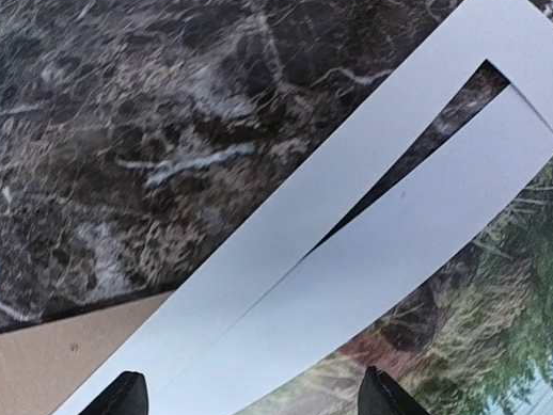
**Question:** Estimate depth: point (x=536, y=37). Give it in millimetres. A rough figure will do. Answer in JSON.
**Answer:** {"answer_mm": 135}

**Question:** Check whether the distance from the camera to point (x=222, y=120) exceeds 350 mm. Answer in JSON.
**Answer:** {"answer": false}

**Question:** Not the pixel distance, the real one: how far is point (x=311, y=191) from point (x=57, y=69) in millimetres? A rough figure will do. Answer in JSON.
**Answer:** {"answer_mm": 138}

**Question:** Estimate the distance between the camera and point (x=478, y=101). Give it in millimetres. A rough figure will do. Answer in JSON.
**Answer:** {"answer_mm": 140}

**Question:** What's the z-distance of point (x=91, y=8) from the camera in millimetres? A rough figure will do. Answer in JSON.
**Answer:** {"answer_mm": 151}

